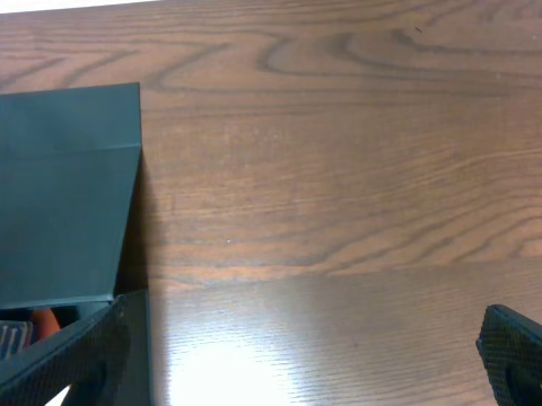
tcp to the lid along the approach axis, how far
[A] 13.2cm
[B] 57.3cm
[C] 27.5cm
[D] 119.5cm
[C]
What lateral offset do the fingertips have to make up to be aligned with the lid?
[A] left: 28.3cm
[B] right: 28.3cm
[A]
